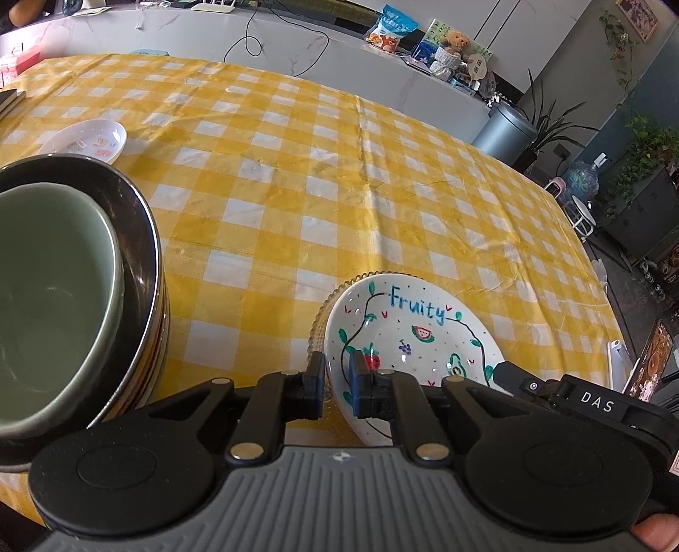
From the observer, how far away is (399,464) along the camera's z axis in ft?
0.184

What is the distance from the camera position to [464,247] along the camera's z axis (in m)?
0.323

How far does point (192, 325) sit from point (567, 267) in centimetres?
53.2

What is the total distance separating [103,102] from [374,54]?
1309mm

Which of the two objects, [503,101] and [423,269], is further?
[503,101]

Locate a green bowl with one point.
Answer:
(51,276)

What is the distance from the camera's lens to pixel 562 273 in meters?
0.408

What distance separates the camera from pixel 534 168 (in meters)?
1.856

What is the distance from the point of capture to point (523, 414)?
72 mm

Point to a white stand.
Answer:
(619, 365)

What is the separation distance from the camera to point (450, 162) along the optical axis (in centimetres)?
43.7

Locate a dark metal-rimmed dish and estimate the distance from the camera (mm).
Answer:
[147, 238], 95 mm

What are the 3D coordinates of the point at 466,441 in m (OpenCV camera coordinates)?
(0.033, 0.041, 0.071)

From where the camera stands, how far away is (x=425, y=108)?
1.390 m

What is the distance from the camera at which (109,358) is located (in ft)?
0.244

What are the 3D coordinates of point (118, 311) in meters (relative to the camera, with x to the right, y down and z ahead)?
(-0.068, 0.008, 0.080)

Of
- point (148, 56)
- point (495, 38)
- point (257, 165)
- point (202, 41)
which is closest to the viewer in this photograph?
point (257, 165)

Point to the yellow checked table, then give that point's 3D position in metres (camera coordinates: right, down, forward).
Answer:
[340,178], at (0.000, -0.105, 0.305)

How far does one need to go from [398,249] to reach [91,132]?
32.7cm

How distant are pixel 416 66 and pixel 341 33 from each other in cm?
40.9

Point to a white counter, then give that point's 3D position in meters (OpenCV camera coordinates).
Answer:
(297, 47), at (-0.191, -1.060, 1.118)

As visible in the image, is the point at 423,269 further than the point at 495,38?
No
